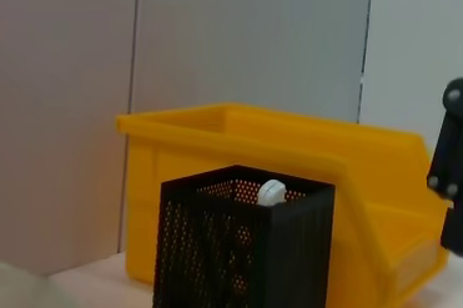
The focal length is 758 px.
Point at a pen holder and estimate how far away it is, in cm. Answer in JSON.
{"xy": [241, 273], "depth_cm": 38.7}
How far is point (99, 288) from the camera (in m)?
0.540
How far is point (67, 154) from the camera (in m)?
0.556
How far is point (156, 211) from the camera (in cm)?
53.8
